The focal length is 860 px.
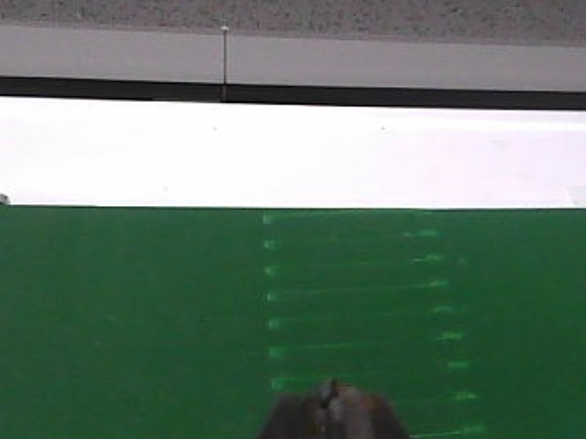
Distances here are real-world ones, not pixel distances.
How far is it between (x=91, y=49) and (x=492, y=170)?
0.258 m

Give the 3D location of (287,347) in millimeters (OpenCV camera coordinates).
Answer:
(-2, 52, 344)

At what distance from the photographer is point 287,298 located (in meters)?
0.363

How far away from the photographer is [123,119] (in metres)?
0.545

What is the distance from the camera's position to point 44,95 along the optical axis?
1.832 feet

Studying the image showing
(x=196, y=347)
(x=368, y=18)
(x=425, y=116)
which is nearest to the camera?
(x=196, y=347)

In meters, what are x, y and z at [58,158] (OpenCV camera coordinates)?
(-0.138, -0.036, 0.515)

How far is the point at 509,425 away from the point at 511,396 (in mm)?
14

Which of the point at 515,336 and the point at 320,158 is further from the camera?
the point at 320,158

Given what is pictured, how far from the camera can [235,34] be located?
528 millimetres

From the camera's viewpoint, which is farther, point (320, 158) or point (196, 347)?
point (320, 158)

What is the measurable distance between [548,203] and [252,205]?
0.580 ft

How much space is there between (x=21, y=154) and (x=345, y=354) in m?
0.266

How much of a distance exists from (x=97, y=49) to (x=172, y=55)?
4.5cm

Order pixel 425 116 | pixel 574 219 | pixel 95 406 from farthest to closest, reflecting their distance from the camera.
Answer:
pixel 425 116
pixel 574 219
pixel 95 406

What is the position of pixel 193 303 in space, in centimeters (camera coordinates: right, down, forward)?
(-4.1, 3.5, 35.8)

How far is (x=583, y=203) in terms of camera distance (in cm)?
51.2

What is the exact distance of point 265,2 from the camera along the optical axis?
50.9 cm

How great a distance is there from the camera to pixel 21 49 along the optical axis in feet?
1.766

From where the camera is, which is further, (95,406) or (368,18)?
(368,18)

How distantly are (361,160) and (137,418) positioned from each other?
260 mm

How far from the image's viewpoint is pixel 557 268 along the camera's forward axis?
382 millimetres

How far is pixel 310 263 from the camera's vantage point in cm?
37.7
